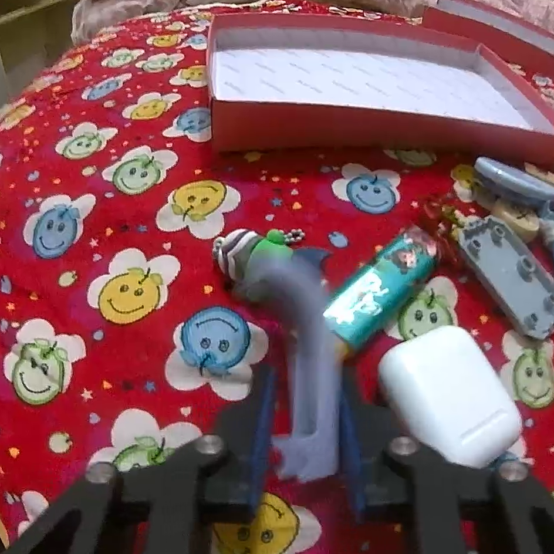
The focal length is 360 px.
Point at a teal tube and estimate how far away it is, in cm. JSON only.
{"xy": [378, 289], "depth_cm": 14.0}
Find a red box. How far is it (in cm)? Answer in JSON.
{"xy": [375, 89], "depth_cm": 24.4}
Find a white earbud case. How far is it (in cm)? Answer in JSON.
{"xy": [451, 394], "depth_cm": 11.0}
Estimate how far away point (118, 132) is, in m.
0.193
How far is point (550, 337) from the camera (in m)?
0.145
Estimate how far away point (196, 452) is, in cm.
7.5
